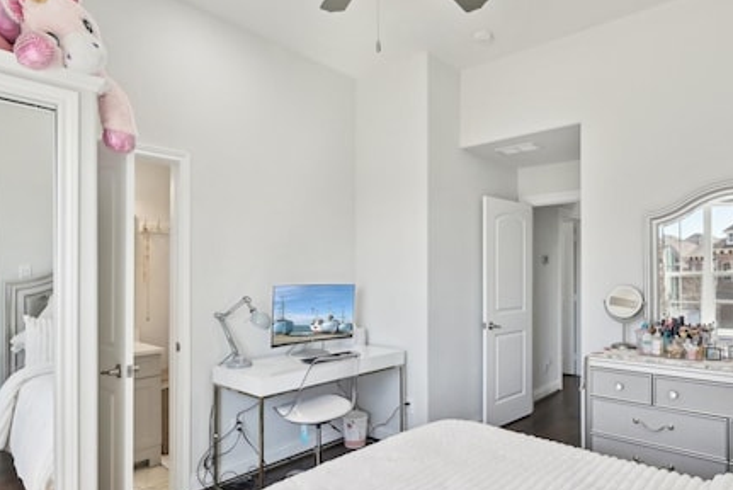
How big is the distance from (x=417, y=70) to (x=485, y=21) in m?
0.67

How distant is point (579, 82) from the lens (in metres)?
3.12

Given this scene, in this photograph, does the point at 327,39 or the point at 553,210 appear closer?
the point at 327,39

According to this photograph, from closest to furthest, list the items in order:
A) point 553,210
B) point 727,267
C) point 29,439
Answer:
point 29,439, point 727,267, point 553,210

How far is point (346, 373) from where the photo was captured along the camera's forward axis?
311cm

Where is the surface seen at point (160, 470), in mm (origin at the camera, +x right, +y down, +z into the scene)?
(-1375, 1538, 3251)

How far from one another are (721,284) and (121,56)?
11.8ft

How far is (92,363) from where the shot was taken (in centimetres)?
188

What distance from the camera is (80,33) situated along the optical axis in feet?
6.12

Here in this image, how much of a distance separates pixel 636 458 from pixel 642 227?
1362 mm

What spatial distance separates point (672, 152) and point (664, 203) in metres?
0.31

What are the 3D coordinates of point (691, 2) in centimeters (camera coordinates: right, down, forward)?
(195, -144, 265)

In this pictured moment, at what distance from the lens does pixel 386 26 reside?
3162mm

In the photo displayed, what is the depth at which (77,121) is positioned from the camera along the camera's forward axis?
1.87m

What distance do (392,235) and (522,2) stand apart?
1.81 metres

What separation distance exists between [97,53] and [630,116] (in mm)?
2863

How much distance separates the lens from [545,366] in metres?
4.82

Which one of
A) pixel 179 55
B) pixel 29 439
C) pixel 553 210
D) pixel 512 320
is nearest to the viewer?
pixel 29 439

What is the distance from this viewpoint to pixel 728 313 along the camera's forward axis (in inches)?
95.3

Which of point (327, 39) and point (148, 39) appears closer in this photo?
point (148, 39)

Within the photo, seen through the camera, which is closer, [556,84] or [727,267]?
[727,267]

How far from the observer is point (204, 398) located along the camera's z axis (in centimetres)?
296

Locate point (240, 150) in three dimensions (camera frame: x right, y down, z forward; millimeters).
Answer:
(-817, -621, 3236)
